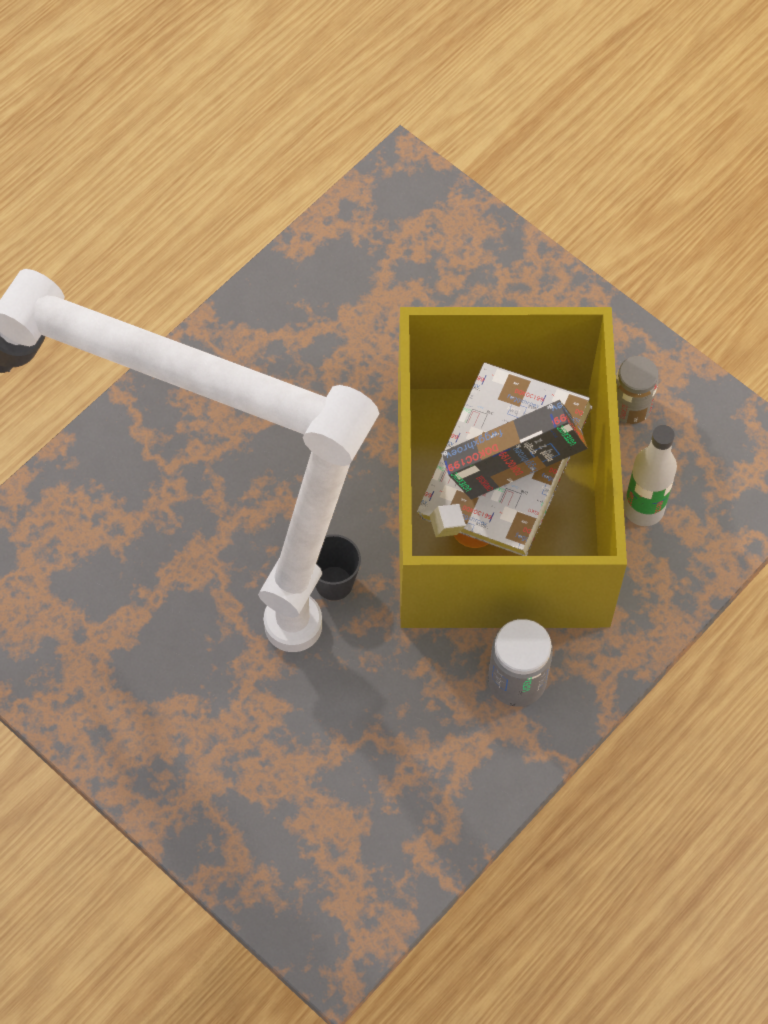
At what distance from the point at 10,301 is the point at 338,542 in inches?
27.55

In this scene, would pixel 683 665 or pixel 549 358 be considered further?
pixel 683 665

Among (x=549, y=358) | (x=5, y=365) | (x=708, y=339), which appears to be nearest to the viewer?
(x=5, y=365)

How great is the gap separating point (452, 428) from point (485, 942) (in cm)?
107.4

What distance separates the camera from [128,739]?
3.050 m

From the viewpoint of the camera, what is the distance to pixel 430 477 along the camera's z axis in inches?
127.06

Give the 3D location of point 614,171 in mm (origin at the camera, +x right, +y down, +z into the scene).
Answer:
(482, -712, 4578)

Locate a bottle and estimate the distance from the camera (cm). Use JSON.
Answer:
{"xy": [651, 479], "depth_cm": 307.0}

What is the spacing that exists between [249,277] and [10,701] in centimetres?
76.6

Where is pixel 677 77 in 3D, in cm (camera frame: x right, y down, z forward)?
(62.8, -92.9, 468.4)

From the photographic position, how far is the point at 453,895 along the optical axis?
295.7 centimetres

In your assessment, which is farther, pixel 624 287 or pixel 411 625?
pixel 624 287

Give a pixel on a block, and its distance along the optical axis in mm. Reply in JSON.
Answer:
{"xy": [447, 520], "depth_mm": 3002}

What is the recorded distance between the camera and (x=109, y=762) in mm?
3035

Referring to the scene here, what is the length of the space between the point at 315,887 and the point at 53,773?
1155 millimetres

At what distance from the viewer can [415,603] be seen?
3.046 meters

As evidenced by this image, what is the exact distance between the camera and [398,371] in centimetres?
323.6

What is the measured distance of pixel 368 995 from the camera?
2.912 m

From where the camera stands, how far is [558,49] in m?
4.714
